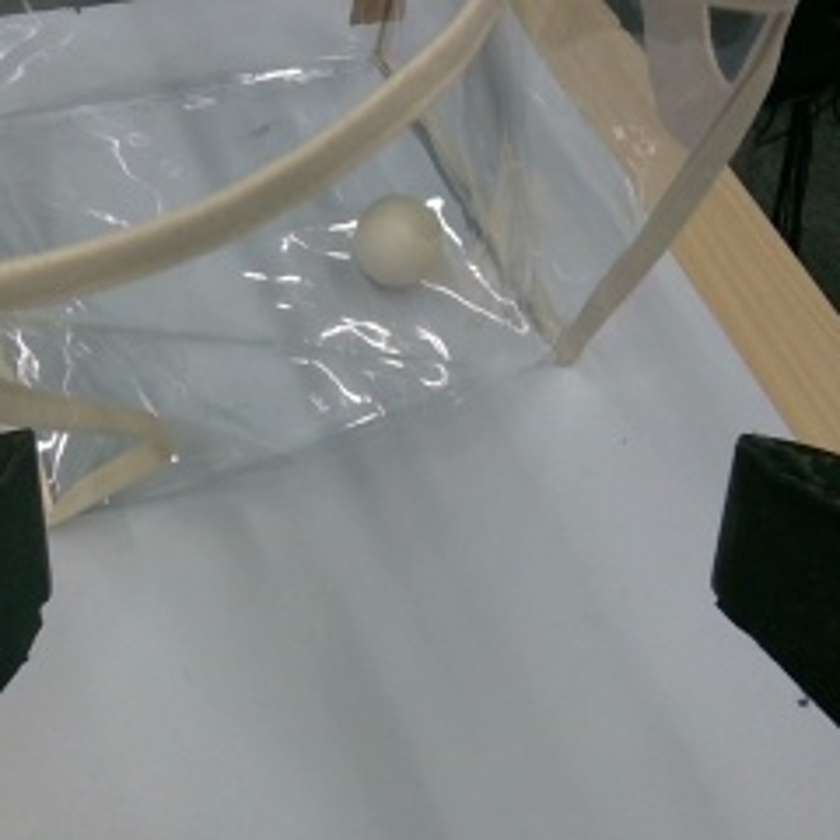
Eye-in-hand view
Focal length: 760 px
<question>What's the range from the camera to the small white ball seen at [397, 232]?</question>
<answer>About 37.1 centimeters.</answer>
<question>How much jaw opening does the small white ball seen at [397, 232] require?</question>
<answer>About 4.4 centimeters.</answer>
